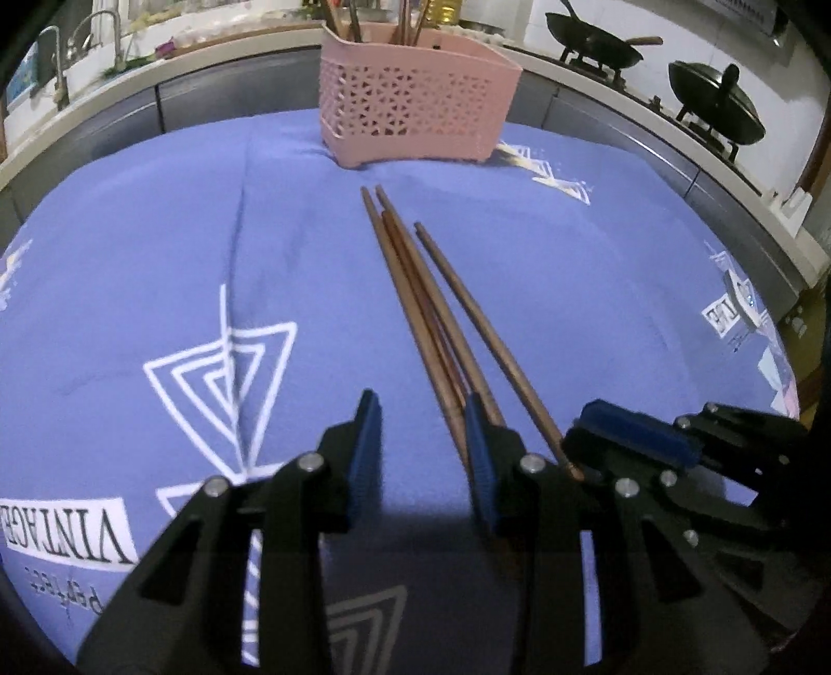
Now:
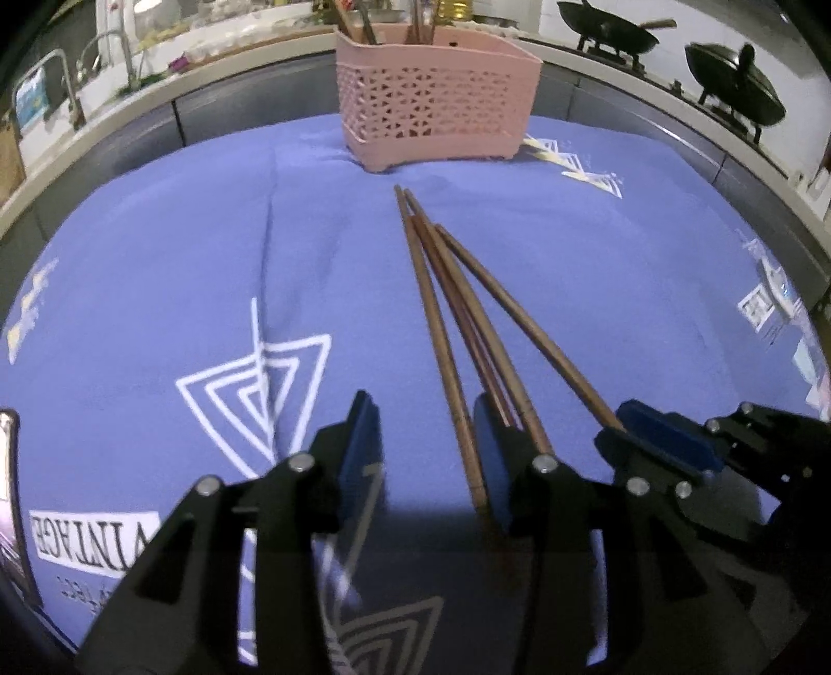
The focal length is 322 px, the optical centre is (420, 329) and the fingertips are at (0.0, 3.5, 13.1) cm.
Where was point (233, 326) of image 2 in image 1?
[201, 315]
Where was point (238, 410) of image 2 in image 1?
[203, 395]
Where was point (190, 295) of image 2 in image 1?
[161, 281]
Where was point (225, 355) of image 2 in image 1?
[193, 341]
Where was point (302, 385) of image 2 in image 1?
[267, 371]
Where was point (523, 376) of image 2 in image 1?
[485, 370]
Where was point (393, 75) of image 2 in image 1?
[375, 73]
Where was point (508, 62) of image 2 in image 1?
[489, 68]
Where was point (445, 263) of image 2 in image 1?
[412, 259]
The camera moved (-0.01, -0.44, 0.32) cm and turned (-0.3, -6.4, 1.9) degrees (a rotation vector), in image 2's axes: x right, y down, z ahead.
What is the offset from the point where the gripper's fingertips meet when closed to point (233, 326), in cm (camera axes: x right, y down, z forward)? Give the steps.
Match in image 1: (201, 315)
Lens distortion: too large to triangulate
Depth: about 14.3 cm
Right of the camera: about -9.5 cm
Down from the camera: about -0.1 cm
Offset = (right, down, depth) - fingertips = (-9.5, -0.1, 14.3) - (0.0, 3.5, 13.1) = (-9.5, -3.6, 1.2) cm
Between the fingers? no
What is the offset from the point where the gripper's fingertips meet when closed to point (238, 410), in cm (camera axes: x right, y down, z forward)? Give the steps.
Match in image 1: (203, 395)
Lens distortion: too large to triangulate
Depth: about 12.0 cm
Right of the camera: about -7.9 cm
Down from the camera: about 3.5 cm
Offset = (right, down, depth) - fingertips = (-7.9, 3.5, 12.0) - (0.0, 3.5, 13.1) = (-7.9, 0.0, -1.1) cm
Between the fingers? no
